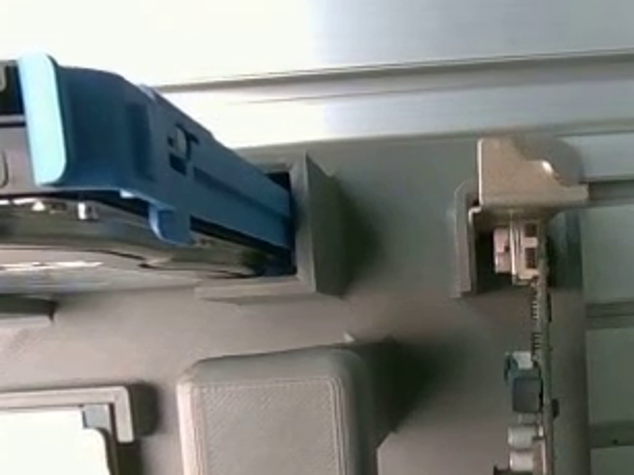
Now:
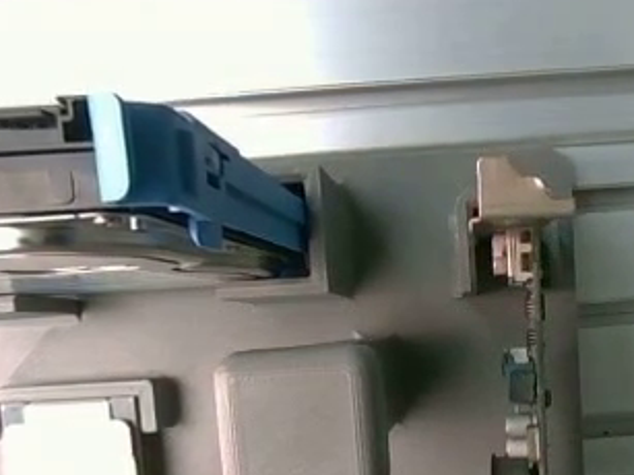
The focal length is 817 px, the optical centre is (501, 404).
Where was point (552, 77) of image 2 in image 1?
[558, 61]
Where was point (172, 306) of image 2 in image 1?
[151, 307]
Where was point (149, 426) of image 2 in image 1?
[125, 435]
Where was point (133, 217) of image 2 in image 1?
[81, 204]
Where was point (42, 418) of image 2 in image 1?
[10, 426]
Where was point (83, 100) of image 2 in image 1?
[14, 65]
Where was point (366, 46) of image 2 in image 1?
[364, 28]
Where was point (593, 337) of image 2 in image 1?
[602, 340]
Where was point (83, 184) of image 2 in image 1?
[17, 164]
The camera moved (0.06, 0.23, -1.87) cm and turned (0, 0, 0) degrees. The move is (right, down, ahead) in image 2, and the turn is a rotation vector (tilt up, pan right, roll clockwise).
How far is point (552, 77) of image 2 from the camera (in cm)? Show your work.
Match in image 1: (558, 61)
Lens distortion: small
With the camera's turn undone = (558, 61) rotated by (0, 0, 0) degrees = (558, 61)
Disparity in y = 61 - 77 = -16 px
Pixels from centre = 61 - 404 = -343 px
Depth = (focal length * move down - pixels from centre * move ahead) / disparity = (817 * 0.23 - (-343) * (-1.87)) / (-16) = (187.91 - 641.41) / (-16) = -453.5 / (-16) = 28.3 cm
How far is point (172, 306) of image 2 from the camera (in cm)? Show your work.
Match in image 1: (151, 307)
Lens distortion: small
With the camera's turn undone = (151, 307) rotated by (0, 0, 0) degrees = (151, 307)
Disparity in x = 151 - 172 = -21 px
Pixels from centre = 151 - 501 = -350 px
Depth = (focal length * move right - pixels from centre * move ahead) / disparity = (817 * 0.06 - (-350) * (-1.87)) / (-21) = (49.02 - 654.5) / (-21) = -605.48 / (-21) = 28.8 cm
